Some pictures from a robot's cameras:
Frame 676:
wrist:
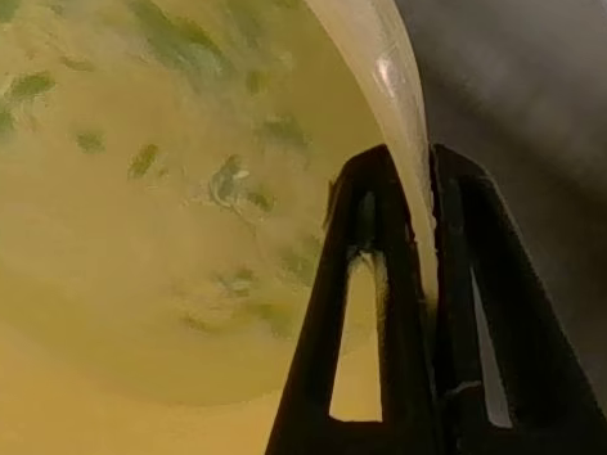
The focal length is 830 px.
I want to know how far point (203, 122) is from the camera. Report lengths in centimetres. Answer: 19.0 cm or so.
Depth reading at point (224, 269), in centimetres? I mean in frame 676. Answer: 19.8 cm, roughly.
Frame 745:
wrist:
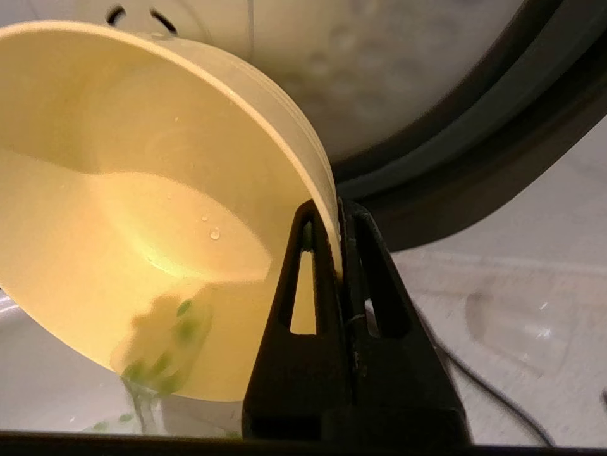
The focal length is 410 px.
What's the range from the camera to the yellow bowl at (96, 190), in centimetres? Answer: Close to 19.2 cm.
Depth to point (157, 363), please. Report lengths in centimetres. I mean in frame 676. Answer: Approximately 20.7 cm.
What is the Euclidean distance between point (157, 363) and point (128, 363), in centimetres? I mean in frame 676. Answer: About 0.8 cm apart.
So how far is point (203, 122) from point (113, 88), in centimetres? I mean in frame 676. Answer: It's about 2.3 cm.
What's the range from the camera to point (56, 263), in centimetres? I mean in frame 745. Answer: 18.2 cm from the camera.
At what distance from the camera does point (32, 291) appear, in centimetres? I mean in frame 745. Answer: 17.1 cm.
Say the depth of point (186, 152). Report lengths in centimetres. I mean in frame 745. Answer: The camera is 18.2 cm from point (186, 152).
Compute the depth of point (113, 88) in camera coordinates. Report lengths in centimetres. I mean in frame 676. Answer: Its depth is about 19.3 cm.
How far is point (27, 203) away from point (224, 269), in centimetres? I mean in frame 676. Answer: roughly 5.3 cm
